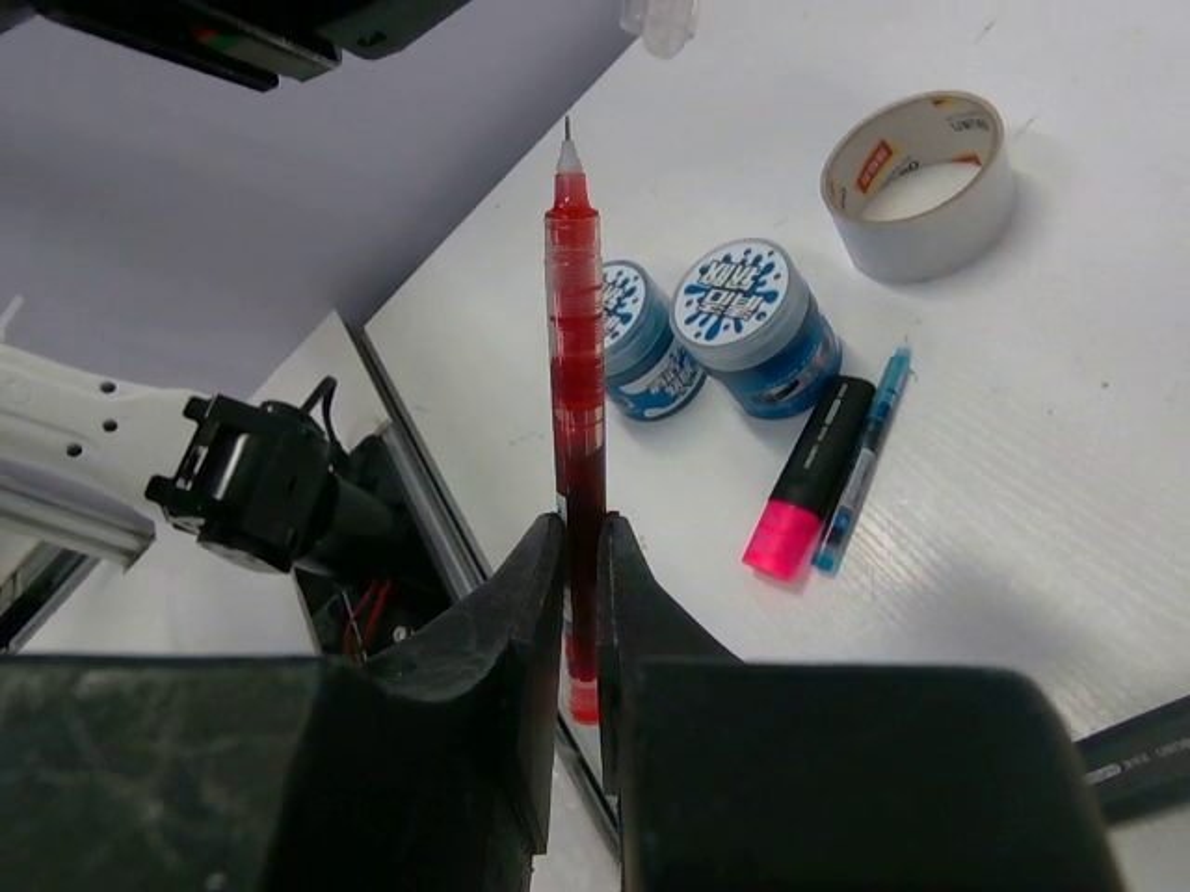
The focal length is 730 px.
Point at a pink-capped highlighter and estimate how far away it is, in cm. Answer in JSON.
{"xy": [807, 487], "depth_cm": 33.6}
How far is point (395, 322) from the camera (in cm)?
63.8
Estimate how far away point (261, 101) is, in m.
0.567
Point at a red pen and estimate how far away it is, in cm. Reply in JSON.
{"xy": [571, 222], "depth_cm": 11.8}
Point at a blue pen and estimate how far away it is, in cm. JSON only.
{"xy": [828, 556], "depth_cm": 32.7}
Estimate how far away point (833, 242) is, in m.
0.411
